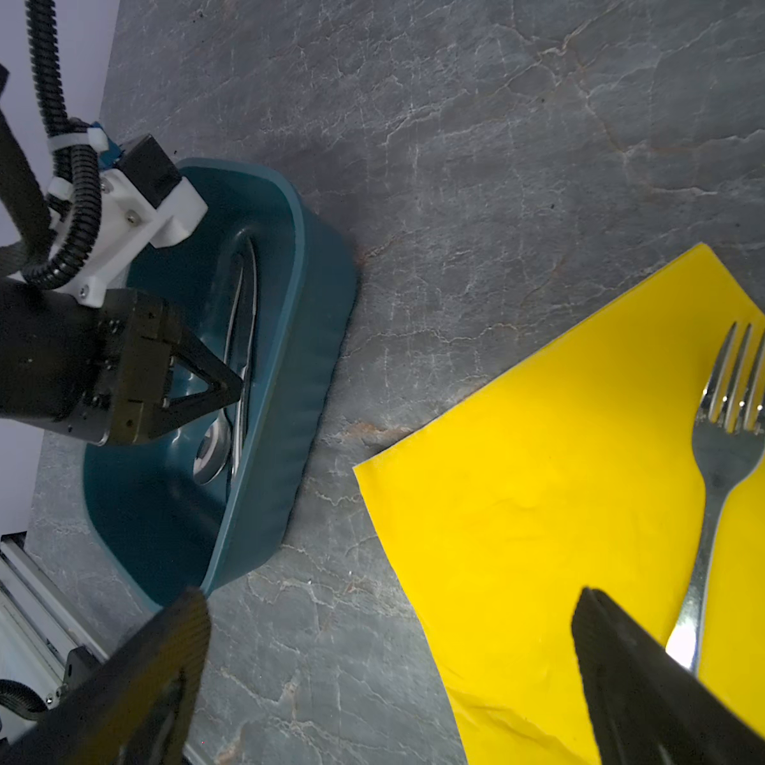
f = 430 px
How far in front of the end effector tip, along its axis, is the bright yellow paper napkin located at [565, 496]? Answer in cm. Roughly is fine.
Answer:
Around 9 centimetres forward.
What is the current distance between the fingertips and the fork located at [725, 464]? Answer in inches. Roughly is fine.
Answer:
I estimate 6 inches.
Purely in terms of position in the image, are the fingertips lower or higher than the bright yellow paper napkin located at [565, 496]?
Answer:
The fingertips are lower in the image.
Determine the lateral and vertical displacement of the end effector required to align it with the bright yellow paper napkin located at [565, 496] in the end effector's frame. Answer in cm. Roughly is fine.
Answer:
The in-plane displacement from the gripper axis to the bright yellow paper napkin located at [565, 496] amounts to 8 centimetres right and 5 centimetres down.
